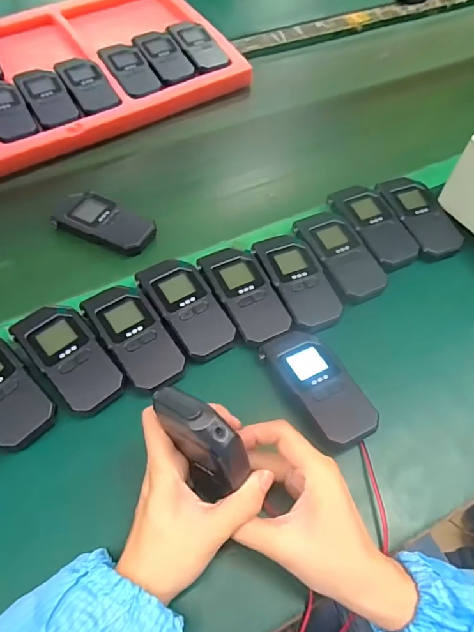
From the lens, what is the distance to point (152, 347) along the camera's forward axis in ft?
1.352

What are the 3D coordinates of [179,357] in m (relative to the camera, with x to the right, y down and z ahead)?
(-0.054, 0.039, 0.410)

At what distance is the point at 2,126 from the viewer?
56.1cm

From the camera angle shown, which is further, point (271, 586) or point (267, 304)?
point (267, 304)

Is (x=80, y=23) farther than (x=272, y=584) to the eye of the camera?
Yes

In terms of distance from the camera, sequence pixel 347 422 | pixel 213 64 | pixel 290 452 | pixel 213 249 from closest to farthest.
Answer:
1. pixel 290 452
2. pixel 347 422
3. pixel 213 249
4. pixel 213 64

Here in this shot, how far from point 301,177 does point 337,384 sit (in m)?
0.909

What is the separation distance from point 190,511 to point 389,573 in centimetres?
14.1

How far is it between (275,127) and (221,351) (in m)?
0.853

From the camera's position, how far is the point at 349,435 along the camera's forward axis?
1.190ft

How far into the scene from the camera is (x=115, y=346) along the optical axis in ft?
1.342

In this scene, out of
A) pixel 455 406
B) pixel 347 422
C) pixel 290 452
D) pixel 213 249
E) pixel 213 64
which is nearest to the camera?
pixel 290 452

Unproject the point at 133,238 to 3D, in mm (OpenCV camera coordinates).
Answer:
(-116, -87, 488)

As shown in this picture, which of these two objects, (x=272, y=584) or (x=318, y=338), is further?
(x=318, y=338)

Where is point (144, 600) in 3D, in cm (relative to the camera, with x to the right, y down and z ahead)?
(-5.8, 17.8, 27.3)

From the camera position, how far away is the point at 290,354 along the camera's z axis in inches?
16.13

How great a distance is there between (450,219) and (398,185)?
75mm

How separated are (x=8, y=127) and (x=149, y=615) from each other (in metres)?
0.572

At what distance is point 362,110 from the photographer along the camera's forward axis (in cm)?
105.9

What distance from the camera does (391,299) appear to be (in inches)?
18.07

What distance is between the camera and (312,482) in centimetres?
29.8

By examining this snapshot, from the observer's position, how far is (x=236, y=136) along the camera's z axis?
1040 mm

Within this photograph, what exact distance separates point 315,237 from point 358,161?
774 mm
